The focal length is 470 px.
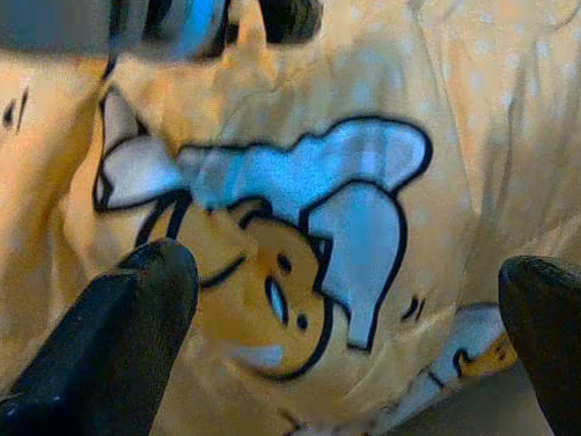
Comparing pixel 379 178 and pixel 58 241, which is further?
pixel 379 178

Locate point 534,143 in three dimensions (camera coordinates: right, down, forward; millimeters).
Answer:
(175, -53, 327)

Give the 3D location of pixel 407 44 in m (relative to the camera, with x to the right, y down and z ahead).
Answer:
(0.080, -0.117, 0.315)

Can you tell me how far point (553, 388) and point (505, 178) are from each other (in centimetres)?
27.6

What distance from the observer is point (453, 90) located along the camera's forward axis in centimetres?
31.5

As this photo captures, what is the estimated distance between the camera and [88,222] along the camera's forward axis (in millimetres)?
241

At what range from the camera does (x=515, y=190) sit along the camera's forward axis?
1.116 ft

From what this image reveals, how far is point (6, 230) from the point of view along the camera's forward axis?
24.5 centimetres

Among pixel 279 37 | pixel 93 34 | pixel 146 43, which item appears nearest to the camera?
pixel 93 34

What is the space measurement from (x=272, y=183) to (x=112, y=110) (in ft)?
0.312

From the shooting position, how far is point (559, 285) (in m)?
0.078

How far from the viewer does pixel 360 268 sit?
298 mm

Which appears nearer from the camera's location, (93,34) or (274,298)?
(93,34)

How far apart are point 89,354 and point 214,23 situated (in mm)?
170

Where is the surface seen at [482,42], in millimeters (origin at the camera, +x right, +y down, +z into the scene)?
(137, -125, 328)

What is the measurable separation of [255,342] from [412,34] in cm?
23.0

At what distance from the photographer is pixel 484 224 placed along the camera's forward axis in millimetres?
329

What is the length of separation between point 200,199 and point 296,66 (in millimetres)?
118

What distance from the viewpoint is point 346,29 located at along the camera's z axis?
0.331 m

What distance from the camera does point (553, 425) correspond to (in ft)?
0.267

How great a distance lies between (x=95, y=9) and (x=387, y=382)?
0.975 feet

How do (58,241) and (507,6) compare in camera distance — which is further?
(507,6)

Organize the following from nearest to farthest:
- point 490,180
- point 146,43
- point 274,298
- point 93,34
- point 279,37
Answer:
point 93,34 < point 146,43 < point 279,37 < point 274,298 < point 490,180
